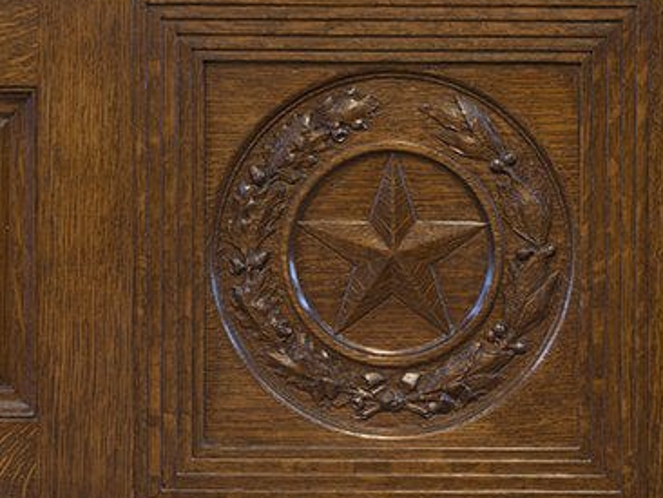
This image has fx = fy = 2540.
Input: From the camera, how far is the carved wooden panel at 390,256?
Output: 2.15 meters.
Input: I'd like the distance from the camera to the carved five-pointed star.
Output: 2.15 meters.
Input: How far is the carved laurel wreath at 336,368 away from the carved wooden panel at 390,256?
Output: 0.11 meters.
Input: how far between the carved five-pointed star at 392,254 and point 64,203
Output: 0.28 meters.
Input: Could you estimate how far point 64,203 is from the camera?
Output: 2.14 meters.
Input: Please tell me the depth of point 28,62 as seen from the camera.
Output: 2.14 meters.
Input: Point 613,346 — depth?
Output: 2.15 meters.
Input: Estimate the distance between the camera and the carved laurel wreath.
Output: 2.16 meters.
